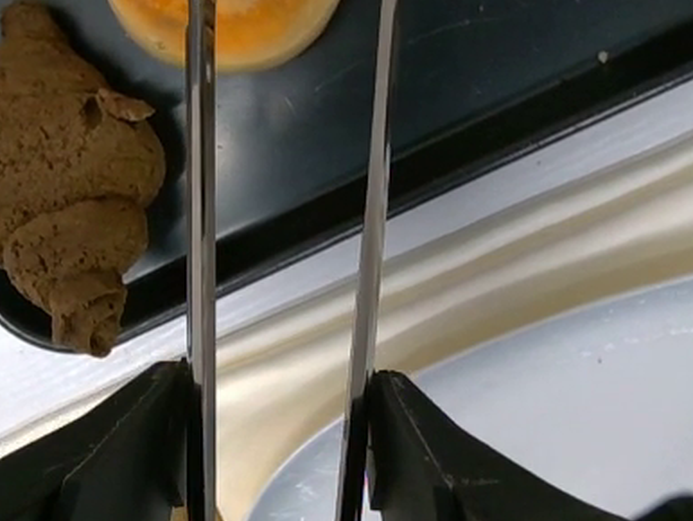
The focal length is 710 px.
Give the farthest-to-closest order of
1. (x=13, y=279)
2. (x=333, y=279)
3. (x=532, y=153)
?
(x=333, y=279) > (x=532, y=153) > (x=13, y=279)

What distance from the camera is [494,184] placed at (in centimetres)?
27.3

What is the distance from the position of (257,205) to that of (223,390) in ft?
0.245

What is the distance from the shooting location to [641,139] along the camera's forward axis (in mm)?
272

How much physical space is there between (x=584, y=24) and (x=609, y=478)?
0.182 metres

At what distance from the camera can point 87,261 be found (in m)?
0.207

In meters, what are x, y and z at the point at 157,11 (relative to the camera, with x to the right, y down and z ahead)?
(-0.059, -0.077, 0.219)

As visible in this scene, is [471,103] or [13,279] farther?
[471,103]

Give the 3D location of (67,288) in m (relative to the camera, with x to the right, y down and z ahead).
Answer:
(-0.083, 0.008, 0.205)

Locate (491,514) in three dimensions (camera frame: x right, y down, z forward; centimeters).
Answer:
(1.5, 2.6, 7.2)

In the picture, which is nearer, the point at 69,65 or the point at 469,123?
the point at 69,65

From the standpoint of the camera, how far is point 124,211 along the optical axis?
21.6cm

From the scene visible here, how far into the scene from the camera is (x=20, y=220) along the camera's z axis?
20.8cm

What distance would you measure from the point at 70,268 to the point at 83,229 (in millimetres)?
12

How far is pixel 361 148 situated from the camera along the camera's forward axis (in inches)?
10.55

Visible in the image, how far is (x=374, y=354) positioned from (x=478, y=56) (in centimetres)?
11.7

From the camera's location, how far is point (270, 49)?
22.6 centimetres

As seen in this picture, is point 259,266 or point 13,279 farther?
point 259,266

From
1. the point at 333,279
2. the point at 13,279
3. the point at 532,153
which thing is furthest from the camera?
the point at 333,279

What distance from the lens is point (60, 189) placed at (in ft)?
0.691

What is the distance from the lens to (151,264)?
0.274 m

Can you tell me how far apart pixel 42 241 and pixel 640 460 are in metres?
0.248

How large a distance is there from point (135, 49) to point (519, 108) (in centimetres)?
14.1
